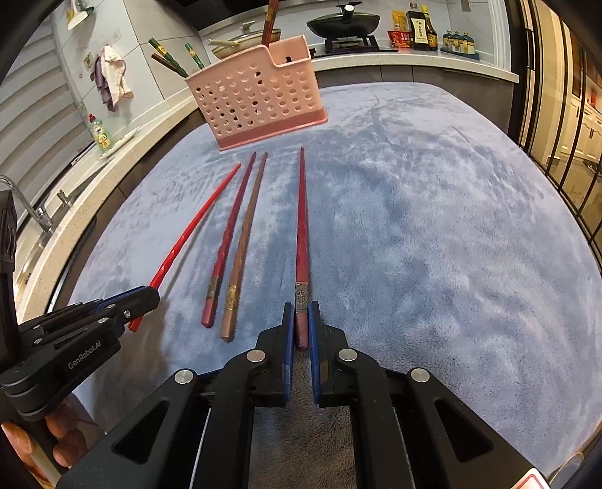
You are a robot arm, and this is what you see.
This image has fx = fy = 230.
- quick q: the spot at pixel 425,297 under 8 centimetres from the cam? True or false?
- false
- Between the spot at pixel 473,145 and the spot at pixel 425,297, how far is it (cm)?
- Approximately 22 centimetres.
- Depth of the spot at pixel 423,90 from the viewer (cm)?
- Approximately 36 centimetres.
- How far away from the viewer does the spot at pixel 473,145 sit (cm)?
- That's 20 centimetres.
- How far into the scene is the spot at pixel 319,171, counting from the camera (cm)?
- Somewhere near 23 centimetres.
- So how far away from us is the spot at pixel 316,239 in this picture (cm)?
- Around 17 centimetres.
